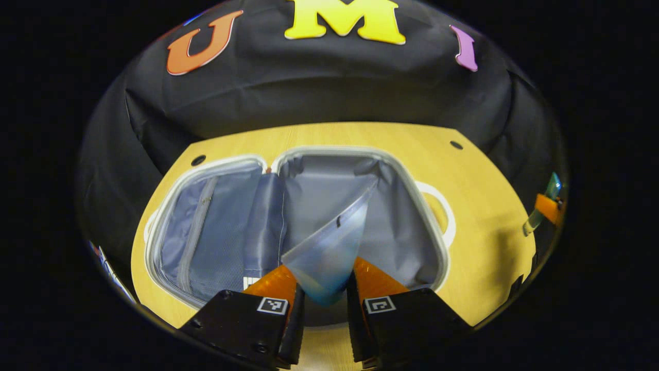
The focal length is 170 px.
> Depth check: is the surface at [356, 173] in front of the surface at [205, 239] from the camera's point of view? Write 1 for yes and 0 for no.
0
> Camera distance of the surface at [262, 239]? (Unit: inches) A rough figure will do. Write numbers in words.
six inches
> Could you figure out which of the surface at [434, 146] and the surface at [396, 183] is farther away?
the surface at [434, 146]
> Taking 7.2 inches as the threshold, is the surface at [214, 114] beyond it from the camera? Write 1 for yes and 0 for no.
1
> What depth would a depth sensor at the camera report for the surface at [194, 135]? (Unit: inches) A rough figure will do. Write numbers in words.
seventeen inches
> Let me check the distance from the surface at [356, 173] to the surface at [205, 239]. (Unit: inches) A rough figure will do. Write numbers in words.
eleven inches
